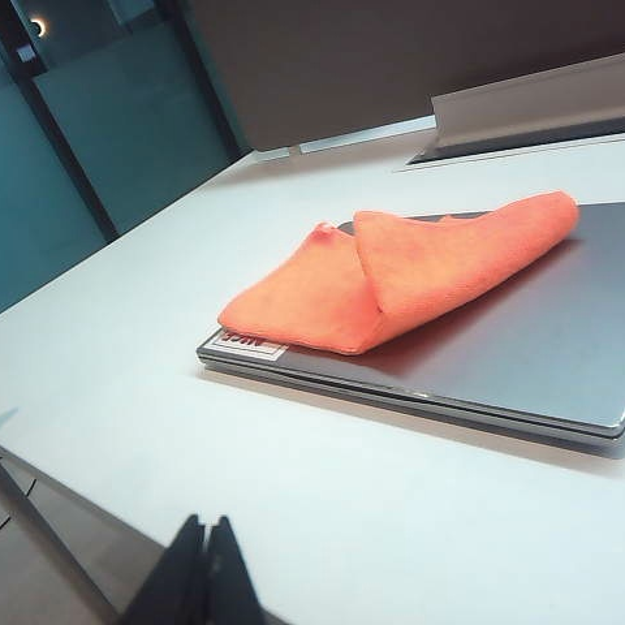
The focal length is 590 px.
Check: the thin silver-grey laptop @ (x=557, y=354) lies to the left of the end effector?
No
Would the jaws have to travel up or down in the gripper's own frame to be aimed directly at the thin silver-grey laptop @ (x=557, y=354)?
Down
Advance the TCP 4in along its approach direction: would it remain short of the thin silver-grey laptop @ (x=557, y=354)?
Yes
